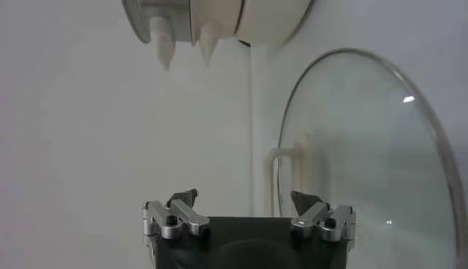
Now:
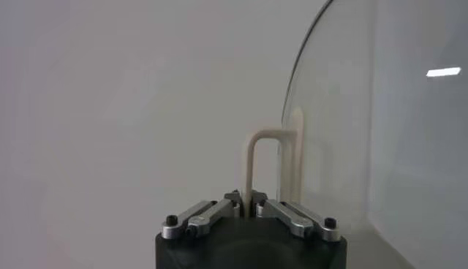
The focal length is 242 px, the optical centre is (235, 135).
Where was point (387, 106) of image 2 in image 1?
[259, 154]
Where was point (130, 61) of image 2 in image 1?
[13, 103]
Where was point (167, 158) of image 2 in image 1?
[45, 208]
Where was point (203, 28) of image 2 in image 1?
[96, 77]
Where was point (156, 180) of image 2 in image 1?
[30, 234]
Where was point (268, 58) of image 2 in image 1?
[159, 107]
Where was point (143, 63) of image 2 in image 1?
[28, 106]
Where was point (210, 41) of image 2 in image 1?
[102, 89]
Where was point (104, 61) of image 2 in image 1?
out of view
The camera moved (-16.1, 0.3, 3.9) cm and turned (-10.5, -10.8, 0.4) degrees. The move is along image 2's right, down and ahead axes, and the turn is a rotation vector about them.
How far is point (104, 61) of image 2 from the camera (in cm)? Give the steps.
Match in image 1: out of view, so can't triangulate
Estimated depth ~ 62.2 cm
